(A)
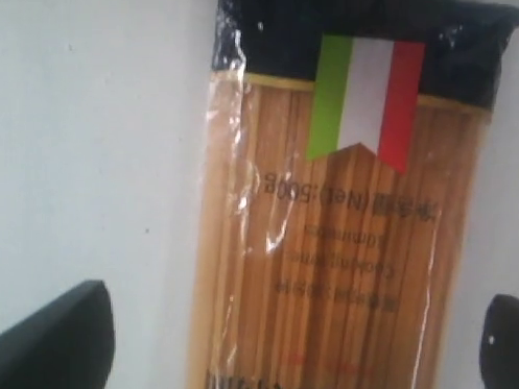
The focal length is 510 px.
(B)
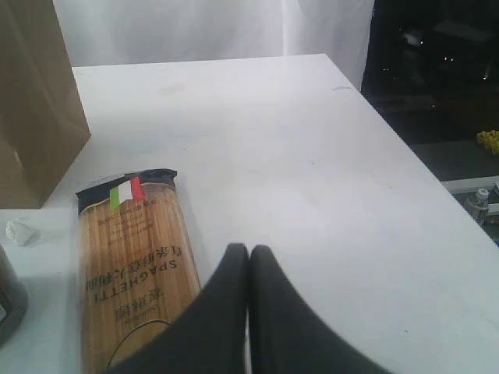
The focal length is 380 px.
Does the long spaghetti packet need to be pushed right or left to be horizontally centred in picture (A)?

left

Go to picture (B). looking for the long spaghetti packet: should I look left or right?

left

